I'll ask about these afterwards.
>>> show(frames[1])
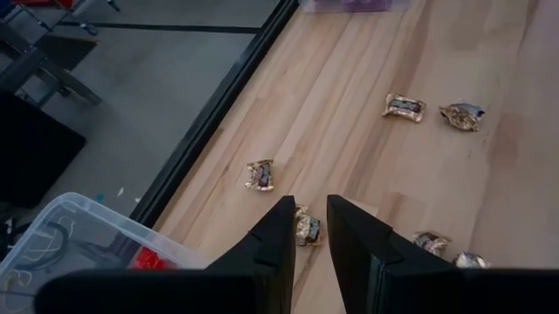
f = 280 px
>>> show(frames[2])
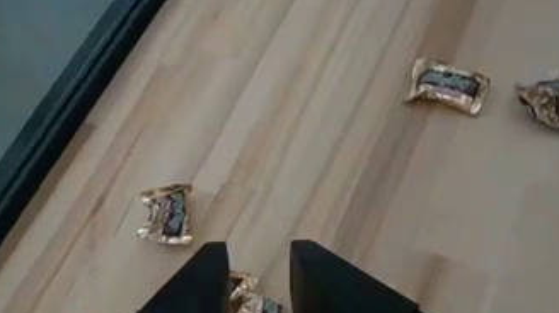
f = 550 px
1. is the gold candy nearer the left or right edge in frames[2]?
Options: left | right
right
